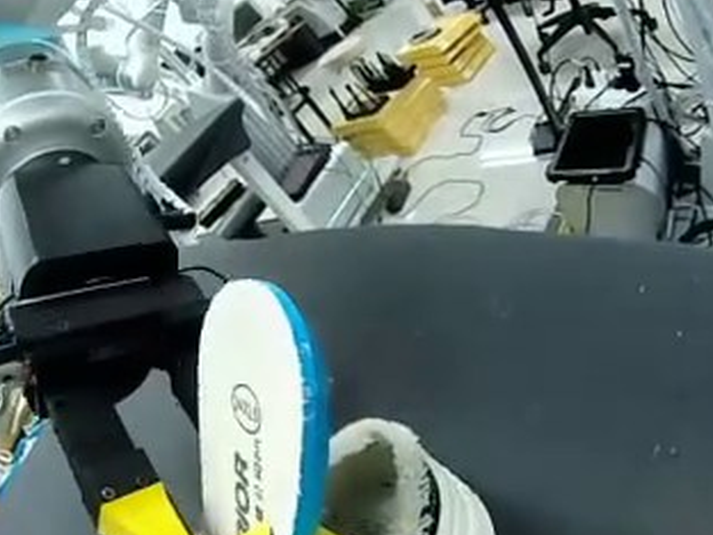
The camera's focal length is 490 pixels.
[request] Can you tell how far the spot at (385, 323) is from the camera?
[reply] 10.5 in
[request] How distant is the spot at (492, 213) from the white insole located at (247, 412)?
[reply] 61.6 in
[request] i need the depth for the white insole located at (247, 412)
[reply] 4.4 in
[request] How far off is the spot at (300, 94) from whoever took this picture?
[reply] 91.9 in
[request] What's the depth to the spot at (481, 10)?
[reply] 117.6 in
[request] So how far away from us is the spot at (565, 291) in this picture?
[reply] 8.3 in
